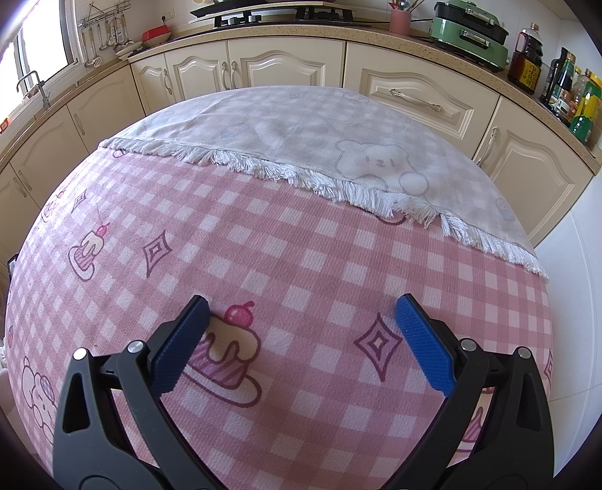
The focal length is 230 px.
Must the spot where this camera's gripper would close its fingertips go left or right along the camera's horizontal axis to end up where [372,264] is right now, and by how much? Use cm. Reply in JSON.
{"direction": "right", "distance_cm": 3.7}

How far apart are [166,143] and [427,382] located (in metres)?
0.292

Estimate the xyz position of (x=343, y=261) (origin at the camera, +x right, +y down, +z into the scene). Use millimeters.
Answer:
(22, 16, 126)

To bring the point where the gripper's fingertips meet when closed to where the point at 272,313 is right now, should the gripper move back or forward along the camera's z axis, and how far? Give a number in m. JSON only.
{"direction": "back", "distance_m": 0.021}

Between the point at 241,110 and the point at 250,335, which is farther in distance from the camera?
the point at 241,110

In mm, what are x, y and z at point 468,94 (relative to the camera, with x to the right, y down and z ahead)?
(398, -329, 376)

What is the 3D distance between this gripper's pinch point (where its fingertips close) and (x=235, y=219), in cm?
6.3

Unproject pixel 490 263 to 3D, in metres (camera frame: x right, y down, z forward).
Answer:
(0.130, 0.021, 0.121)

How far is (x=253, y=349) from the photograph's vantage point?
9.7cm

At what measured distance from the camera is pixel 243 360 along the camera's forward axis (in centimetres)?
9.4

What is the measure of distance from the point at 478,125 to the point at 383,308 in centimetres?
59.2

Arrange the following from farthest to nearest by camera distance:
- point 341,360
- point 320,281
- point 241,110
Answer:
point 241,110
point 320,281
point 341,360

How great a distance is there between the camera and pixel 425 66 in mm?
388

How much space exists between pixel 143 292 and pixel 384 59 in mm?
630

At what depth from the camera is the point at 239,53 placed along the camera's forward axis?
57.5 cm

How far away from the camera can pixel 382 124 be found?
0.219 meters

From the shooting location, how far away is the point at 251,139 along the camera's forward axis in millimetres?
196

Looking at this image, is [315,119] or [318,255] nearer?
[318,255]

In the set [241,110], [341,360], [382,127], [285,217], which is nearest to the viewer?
[341,360]

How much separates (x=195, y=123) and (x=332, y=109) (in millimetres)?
158

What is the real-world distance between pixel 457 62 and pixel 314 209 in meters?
0.543

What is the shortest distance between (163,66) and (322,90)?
3.255 feet

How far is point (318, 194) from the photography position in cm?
15.5

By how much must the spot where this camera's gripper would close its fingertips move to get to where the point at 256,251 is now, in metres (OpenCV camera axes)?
(-0.027, -0.026, 0.000)

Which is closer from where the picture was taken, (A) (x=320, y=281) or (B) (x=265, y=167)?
(A) (x=320, y=281)

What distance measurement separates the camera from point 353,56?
0.459 metres

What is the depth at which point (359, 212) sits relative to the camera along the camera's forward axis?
146 millimetres
